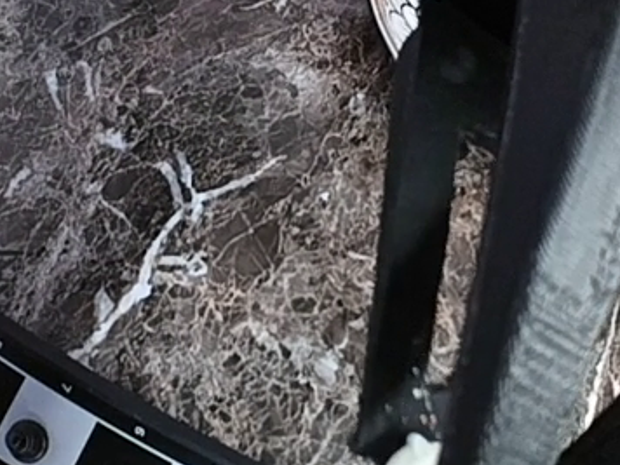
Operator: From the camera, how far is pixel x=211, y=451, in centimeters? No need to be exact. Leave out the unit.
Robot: 21
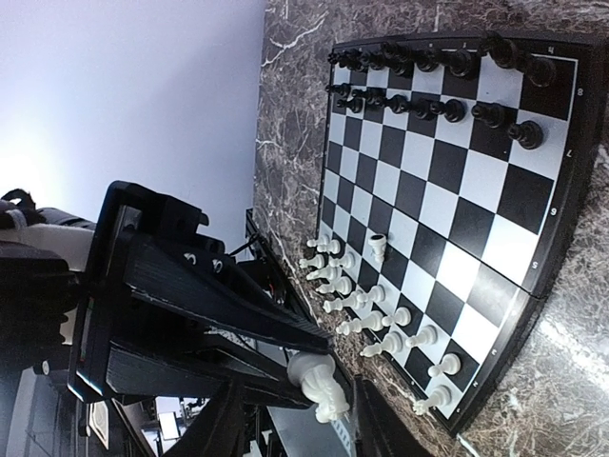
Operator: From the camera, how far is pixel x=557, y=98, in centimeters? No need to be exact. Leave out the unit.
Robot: 12
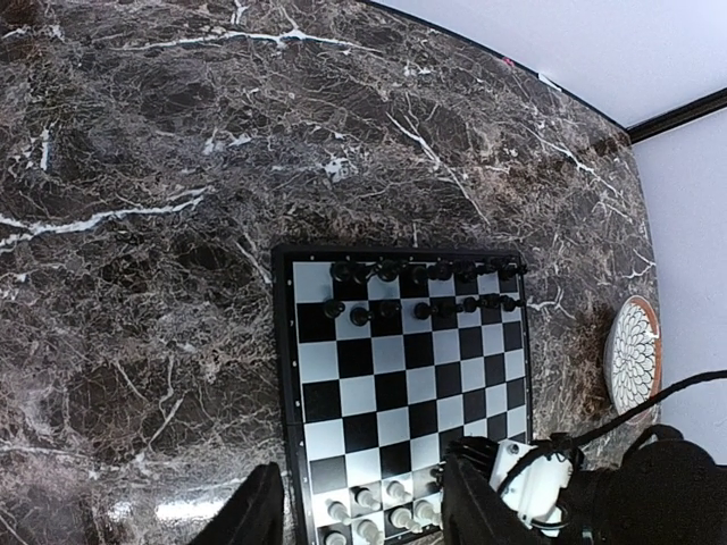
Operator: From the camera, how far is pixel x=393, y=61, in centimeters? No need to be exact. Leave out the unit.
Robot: 41
